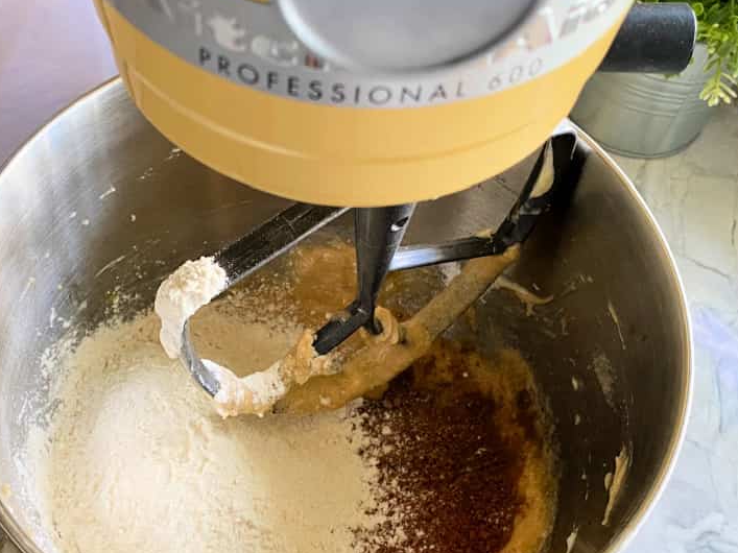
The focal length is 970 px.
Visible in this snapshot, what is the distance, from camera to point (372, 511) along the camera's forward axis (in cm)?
58

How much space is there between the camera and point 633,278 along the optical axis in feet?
1.68

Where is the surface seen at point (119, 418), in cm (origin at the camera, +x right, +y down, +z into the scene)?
(-15, 9, 59)

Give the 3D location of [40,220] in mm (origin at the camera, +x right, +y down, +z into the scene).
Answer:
(-181, -31, 527)

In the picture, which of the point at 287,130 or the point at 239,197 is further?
the point at 239,197

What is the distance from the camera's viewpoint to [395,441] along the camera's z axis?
2.00ft

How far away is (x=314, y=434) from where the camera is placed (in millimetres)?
604

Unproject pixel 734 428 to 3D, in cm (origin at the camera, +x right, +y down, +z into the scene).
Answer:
(26, 11, 71)

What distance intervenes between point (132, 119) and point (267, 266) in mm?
161

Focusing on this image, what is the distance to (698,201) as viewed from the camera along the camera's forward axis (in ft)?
2.70

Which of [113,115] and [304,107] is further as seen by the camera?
[113,115]

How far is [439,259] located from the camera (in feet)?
1.77

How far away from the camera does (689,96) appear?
0.77m

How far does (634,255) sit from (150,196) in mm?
290

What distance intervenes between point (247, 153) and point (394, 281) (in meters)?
0.39

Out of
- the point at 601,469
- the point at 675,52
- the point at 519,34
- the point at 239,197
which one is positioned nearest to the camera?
the point at 519,34

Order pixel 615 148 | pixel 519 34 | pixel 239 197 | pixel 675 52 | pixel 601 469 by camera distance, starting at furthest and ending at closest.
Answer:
pixel 615 148, pixel 239 197, pixel 601 469, pixel 675 52, pixel 519 34

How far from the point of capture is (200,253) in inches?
25.9

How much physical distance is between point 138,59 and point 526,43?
0.35ft

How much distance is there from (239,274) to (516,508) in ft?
0.73

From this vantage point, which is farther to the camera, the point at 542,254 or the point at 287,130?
the point at 542,254

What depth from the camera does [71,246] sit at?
1.86 feet

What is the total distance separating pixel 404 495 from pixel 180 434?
142 millimetres
